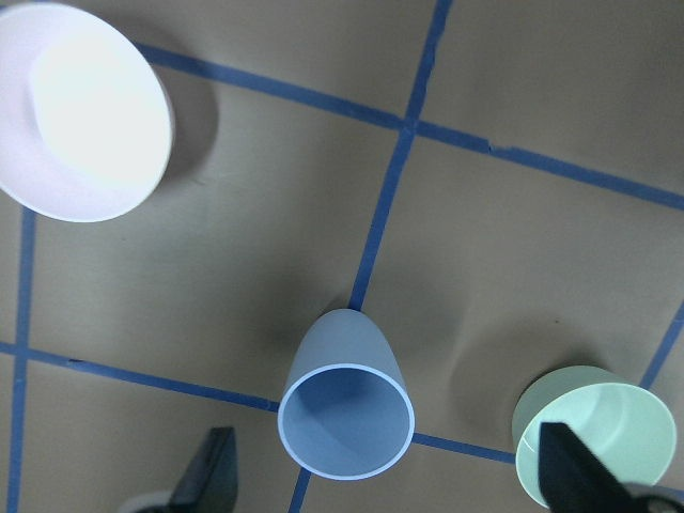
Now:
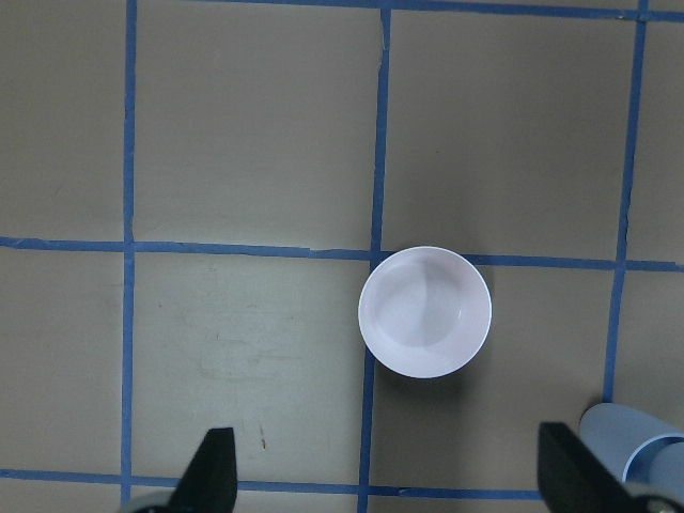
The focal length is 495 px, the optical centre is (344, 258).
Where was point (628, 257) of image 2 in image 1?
[424, 116]
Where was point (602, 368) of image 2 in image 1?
[355, 265]
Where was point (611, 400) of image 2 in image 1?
[359, 307]
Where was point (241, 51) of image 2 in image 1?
out of view
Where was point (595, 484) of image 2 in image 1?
on the gripper
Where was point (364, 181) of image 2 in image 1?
out of view
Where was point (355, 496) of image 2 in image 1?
[6, 362]
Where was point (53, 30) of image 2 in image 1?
out of view
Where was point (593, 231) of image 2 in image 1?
[380, 63]
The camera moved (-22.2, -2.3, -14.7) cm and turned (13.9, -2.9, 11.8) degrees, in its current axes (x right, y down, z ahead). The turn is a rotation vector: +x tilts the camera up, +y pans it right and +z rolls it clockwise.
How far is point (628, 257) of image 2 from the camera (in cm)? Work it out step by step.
Same point in image 1: (424, 116)
Lens distortion: small
With the camera's turn undone = (424, 116) rotated by (-13.9, 2.9, -11.8) degrees = (428, 223)
Shift in x = 428 - 628 = -200 px
Pixels from centre = 428 - 344 = 84 px
Depth = (focal length · move right - pixels from centre · move ahead) / shift = (495 · (-22.2) - 84 · (-14.7)) / (-200) = (-10989 - (-1234.8)) / (-200) = -9754.2 / (-200) = 48.8 cm
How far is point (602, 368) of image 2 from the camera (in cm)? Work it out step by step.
Same point in image 1: (355, 265)
Lens distortion: small
With the camera's turn undone = (355, 265) rotated by (-13.9, 2.9, -11.8) degrees = (395, 382)
Shift in x = 395 - 602 = -207 px
Pixels from centre = 395 - 344 = 51 px
Depth = (focal length · move right - pixels from centre · move ahead) / shift = (495 · (-22.2) - 51 · (-14.7)) / (-207) = (-10989 - (-749.7)) / (-207) = -10239.3 / (-207) = 49.5 cm
